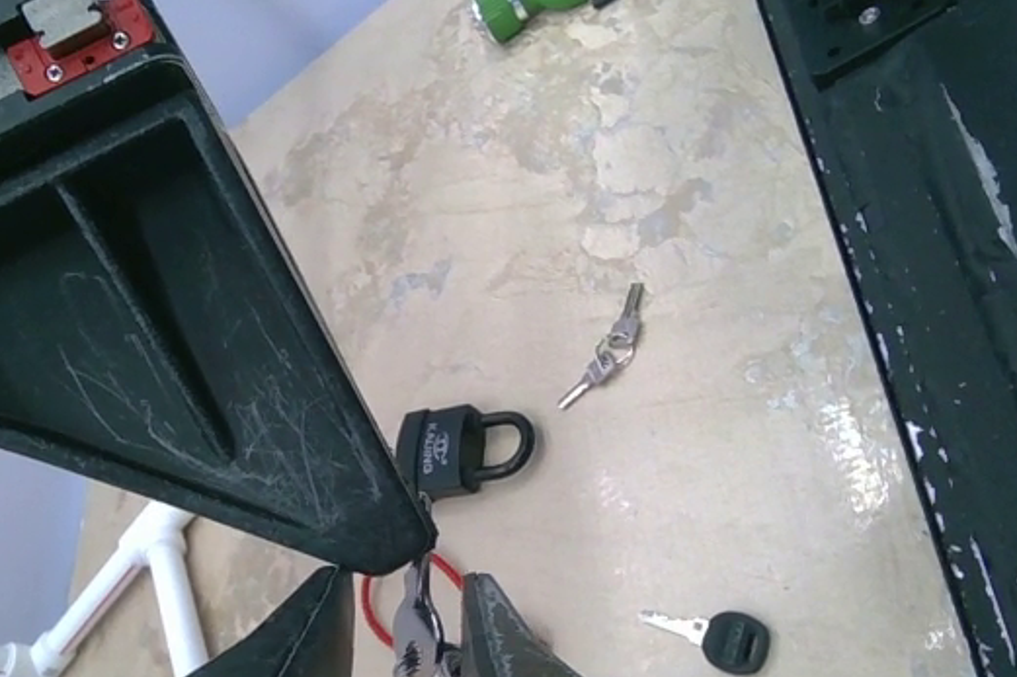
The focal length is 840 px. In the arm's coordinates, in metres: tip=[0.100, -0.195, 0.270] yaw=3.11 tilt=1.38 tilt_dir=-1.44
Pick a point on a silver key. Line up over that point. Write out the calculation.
Silver key: pixel (682, 625)
Going straight down, the gripper lands at: (405, 589)
Offset right in the image ≈ -0.064 m, after correcting for the viewing angle (in raw pixels, the point is right of the landing spot)
Offset up in the image ≈ 0.062 m, after correcting for the viewing angle (in raw pixels, the point is below the landing spot)
Image right, in the arm's axes = (cos(yaw), sin(yaw)) = (cos(3.11), sin(3.11)) = (-1.000, 0.032)
Image up, in the arm's axes = (-sin(yaw), cos(yaw)) = (-0.032, -1.000)
Move = offset right · image right + offset up · image up = -0.064 · (-1.000, 0.032) + 0.062 · (-0.032, -1.000) = (0.062, -0.064) m
Goal = tip + move = (0.100, -0.195) + (0.062, -0.064) = (0.162, -0.259) m
Distance to move = √(0.062² + (-0.064)²) = 0.089 m
Lined up already (within 0.02 m)? 0.089 ≥ 0.02, so no
